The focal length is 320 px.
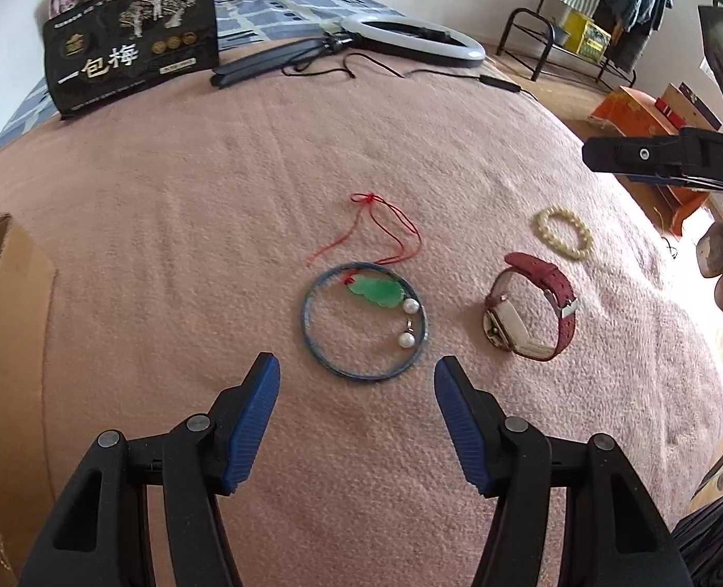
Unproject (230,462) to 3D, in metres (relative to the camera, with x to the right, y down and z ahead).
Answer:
(-0.030, 0.040, 0.064)

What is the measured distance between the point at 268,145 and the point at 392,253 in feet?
0.464

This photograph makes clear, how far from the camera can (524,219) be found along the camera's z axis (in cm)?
23.7

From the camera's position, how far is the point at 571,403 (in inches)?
6.67

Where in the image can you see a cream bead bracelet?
[563, 234]

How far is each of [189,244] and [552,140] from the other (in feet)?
1.338

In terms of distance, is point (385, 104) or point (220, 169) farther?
point (385, 104)

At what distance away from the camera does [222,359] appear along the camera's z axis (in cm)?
15.6

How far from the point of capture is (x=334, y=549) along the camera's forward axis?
119 mm

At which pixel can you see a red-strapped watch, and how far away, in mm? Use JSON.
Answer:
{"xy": [531, 310], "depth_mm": 198}

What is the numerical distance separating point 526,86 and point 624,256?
1.509m

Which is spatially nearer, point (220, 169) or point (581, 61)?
point (220, 169)

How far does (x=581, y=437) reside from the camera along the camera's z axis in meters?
0.158

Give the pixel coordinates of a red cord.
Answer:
(411,229)

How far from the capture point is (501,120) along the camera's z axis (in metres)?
0.316

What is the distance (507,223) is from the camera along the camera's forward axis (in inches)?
9.08

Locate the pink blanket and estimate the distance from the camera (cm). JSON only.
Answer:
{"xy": [249, 211], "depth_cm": 20.4}

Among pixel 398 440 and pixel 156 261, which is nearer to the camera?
pixel 398 440

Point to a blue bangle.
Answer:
(313, 346)

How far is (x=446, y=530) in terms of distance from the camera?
5.07 inches

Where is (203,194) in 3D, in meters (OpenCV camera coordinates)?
(-0.114, -0.071, 0.206)

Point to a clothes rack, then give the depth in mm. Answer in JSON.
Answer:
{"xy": [542, 56], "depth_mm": 1155}

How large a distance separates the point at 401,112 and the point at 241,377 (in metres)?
0.284
